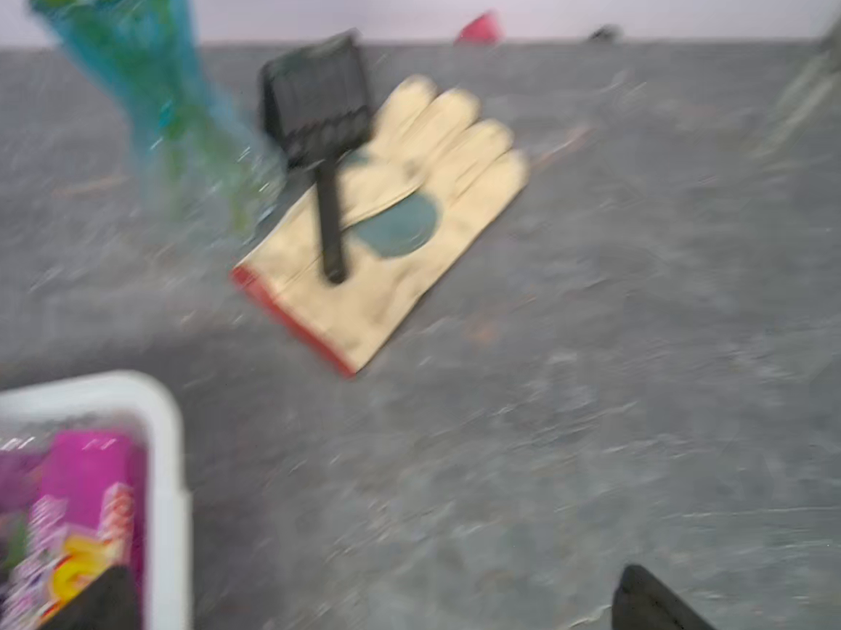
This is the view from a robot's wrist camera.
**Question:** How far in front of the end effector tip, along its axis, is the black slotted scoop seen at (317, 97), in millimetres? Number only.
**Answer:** 400

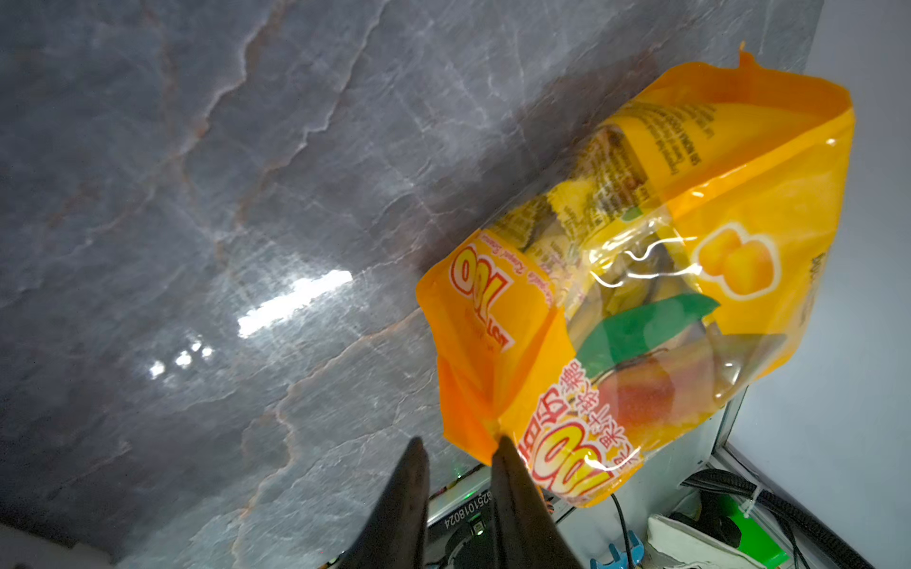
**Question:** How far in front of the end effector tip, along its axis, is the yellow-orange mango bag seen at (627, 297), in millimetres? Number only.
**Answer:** 32

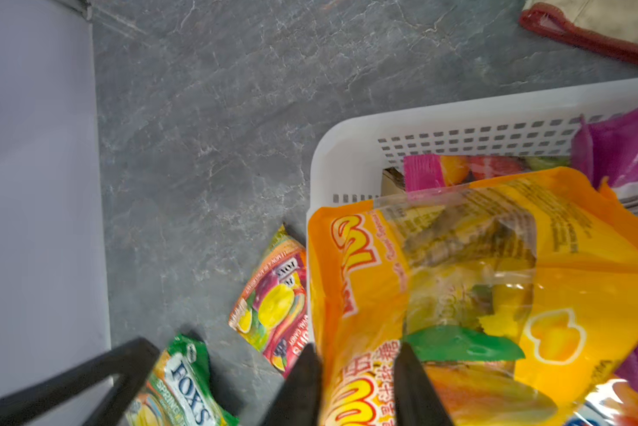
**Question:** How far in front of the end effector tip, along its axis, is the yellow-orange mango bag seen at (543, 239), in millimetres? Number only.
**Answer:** 36

